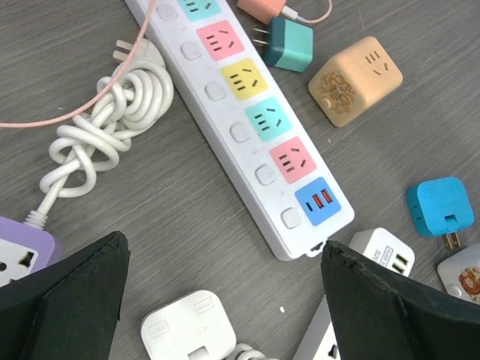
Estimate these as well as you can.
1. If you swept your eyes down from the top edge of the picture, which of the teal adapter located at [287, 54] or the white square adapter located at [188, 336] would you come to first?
the teal adapter
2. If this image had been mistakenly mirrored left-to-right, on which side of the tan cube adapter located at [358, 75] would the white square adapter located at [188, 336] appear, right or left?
right
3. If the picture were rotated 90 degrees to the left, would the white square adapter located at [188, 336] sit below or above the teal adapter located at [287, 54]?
below
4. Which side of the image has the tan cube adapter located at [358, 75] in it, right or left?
right
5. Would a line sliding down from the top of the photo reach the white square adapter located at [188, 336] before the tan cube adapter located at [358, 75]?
no
